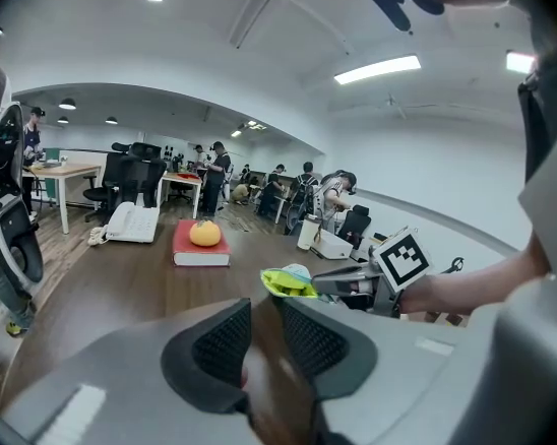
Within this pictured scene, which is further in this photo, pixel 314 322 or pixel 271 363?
pixel 271 363

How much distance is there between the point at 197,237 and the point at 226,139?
6.213 m

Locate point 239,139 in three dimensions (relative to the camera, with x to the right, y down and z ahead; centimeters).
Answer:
(-153.7, -336.1, 562.0)

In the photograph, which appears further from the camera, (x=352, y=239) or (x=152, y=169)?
(x=352, y=239)

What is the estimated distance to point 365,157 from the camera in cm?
294.4

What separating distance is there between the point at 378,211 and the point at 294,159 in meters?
3.172

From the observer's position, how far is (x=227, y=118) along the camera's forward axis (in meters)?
5.042

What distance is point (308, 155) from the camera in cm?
433.3

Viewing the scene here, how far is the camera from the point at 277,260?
0.613 m

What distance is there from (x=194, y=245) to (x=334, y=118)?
4505 millimetres

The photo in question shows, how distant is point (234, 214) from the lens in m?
4.069

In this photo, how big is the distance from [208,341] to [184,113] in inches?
260.22

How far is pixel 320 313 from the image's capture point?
0.073m

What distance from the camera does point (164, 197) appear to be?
3026 millimetres

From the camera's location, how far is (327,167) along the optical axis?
3770mm

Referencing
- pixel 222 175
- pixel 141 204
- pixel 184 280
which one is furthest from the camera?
pixel 222 175

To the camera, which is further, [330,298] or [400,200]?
[400,200]

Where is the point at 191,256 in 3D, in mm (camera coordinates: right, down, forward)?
(-251, 99, 397)

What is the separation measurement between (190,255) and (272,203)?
4598mm

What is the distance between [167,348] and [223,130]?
6596 millimetres

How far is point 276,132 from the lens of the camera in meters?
3.220

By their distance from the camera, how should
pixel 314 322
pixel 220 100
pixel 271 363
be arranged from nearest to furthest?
pixel 314 322, pixel 271 363, pixel 220 100

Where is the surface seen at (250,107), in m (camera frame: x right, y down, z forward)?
(-0.501, -2.215, 2.499)
